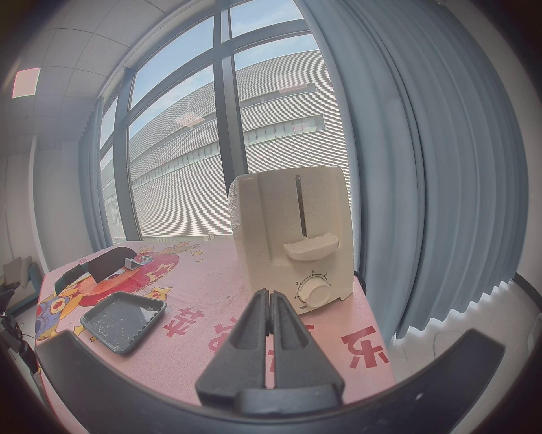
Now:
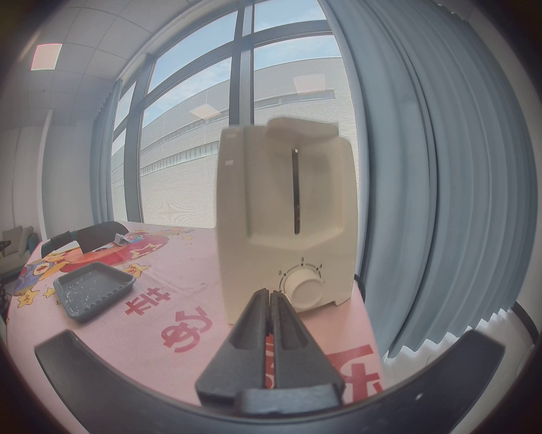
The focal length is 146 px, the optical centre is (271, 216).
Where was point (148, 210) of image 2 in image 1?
[144, 224]
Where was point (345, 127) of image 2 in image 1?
[329, 120]
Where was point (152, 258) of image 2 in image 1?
[170, 279]
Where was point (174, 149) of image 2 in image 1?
[161, 160]
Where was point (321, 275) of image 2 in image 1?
[327, 280]
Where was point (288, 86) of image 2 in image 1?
[270, 84]
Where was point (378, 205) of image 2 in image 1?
[369, 196]
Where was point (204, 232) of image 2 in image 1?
[210, 244]
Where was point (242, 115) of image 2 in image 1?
[227, 119]
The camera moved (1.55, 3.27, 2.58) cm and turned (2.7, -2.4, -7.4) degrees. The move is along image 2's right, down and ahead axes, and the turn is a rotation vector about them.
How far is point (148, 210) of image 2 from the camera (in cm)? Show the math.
Same point in image 1: (144, 224)
Lens distortion: too large to triangulate
Estimated depth: about 125.5 cm
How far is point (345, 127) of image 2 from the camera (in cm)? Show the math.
Same point in image 1: (329, 120)
Lens distortion: too large to triangulate
Estimated depth: about 60.6 cm
